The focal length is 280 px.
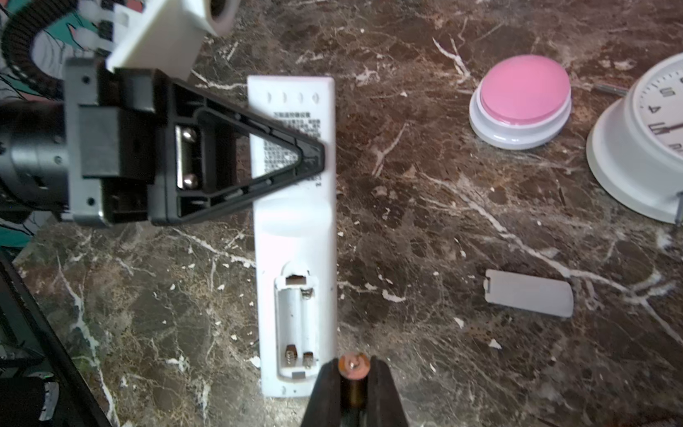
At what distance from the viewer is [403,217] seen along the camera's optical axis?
0.896 feet

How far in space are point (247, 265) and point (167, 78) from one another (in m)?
0.212

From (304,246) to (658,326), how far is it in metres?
0.247

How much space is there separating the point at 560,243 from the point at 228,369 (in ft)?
1.039

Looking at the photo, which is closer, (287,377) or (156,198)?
(156,198)

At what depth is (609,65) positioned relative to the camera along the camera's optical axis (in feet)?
0.864

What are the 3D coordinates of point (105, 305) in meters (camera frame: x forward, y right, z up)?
(0.358, -0.296, -0.108)

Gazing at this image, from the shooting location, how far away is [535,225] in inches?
9.13

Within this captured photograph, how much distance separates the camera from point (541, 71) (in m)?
0.246

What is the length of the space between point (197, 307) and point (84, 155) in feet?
0.777

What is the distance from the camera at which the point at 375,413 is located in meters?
0.067

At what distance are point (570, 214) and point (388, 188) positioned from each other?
0.520 feet

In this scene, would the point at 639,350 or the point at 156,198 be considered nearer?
the point at 156,198

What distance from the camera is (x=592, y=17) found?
0.948 feet

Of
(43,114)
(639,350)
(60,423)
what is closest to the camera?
(43,114)

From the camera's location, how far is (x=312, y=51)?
0.418 meters

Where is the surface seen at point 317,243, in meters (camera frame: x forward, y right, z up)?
(0.164, -0.014, -0.017)

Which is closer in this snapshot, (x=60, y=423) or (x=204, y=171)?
(x=204, y=171)

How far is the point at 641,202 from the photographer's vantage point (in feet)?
0.656

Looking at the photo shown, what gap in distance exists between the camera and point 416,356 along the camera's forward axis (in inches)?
8.84

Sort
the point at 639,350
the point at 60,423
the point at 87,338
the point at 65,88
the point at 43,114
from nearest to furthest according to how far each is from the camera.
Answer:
the point at 65,88, the point at 43,114, the point at 639,350, the point at 60,423, the point at 87,338

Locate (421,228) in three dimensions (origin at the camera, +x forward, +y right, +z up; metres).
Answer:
(0.263, 0.077, -0.014)

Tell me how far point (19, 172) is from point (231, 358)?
0.688 ft
